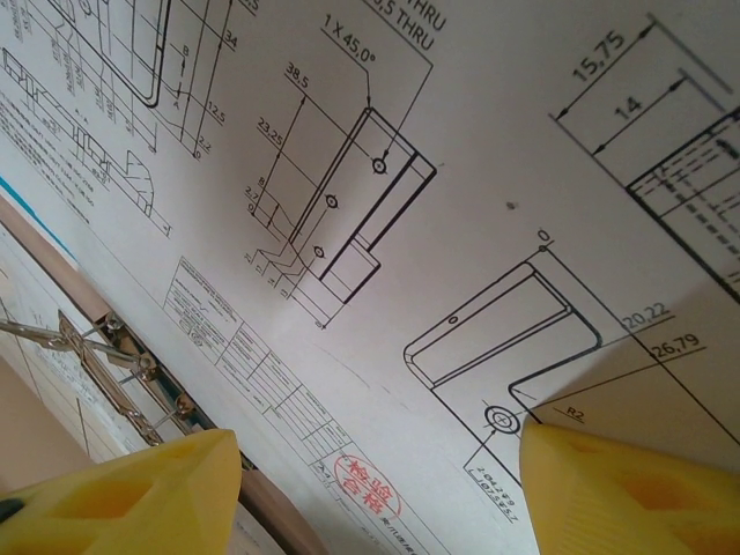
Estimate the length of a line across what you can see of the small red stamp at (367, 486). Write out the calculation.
Real size ≈ 2.3 cm
Edges: (339, 458), (396, 515)
Size in pixels = sqrt((396 - 339)^2 + (515 - 458)^2) = 81 px
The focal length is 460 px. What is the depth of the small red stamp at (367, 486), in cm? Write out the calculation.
Distance = focal length * real size / size in pixels = 460 * 2.3 / 81 = 13.1 cm
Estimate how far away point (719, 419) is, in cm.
6.7
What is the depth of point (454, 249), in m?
0.080
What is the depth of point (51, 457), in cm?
67.0
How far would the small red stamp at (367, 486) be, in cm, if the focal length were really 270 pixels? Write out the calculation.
Distance = focal length * real size / size in pixels = 270 * 2.3 / 81 = 7.7 cm
